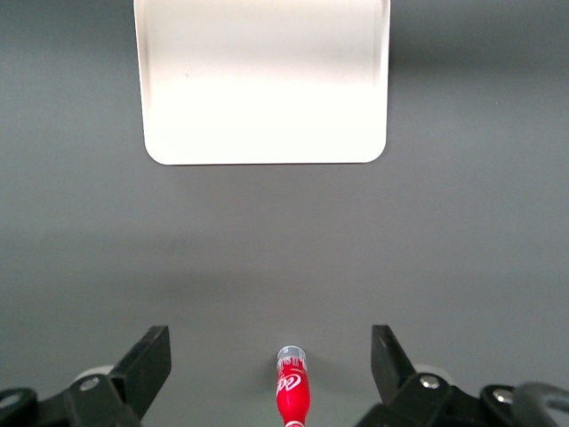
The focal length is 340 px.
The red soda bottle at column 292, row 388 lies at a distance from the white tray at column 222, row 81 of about 18.9 inches.
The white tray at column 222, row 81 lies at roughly 20.6 inches from the camera.
